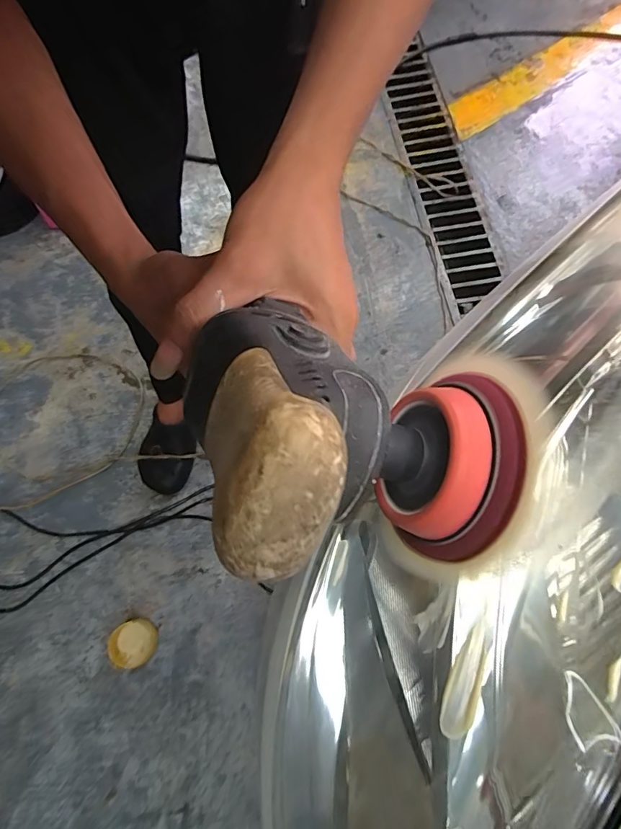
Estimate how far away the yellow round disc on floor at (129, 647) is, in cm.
90.9
